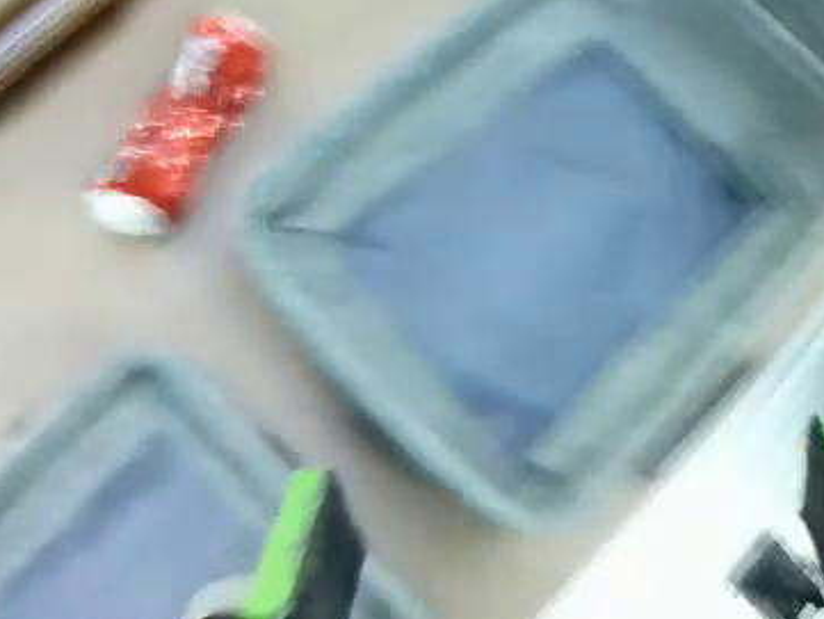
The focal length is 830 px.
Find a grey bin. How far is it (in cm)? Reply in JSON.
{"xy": [528, 250], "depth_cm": 48.1}
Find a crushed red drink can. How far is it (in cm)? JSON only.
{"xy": [142, 193], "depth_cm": 39.2}
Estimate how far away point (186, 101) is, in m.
0.414
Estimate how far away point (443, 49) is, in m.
0.423
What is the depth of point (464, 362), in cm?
45.7
